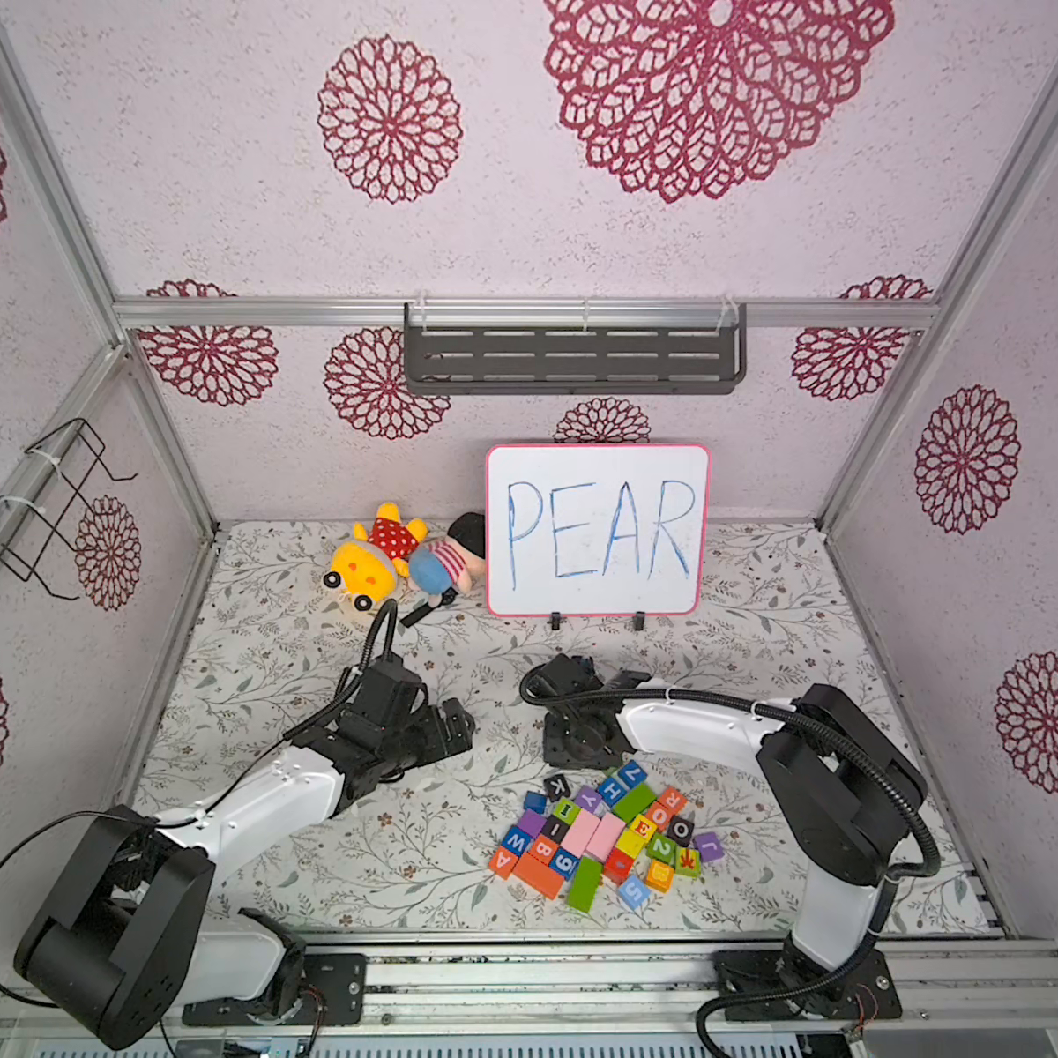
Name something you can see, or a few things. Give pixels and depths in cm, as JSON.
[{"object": "yellow E block", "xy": [633, 840], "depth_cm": 84.4}, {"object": "orange A block", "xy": [502, 861], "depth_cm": 83.6}, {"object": "long orange block", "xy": [534, 873], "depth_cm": 83.4}, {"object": "aluminium base rail", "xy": [957, 986], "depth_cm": 77.1}, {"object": "yellow plush toy", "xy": [366, 568], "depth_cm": 107.6}, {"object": "blue W block", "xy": [516, 840], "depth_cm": 85.6}]
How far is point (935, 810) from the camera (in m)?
0.895
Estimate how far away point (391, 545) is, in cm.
113.0
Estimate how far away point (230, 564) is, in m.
1.184
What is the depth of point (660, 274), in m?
0.928
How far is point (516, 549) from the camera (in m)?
1.049
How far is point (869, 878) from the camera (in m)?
0.490
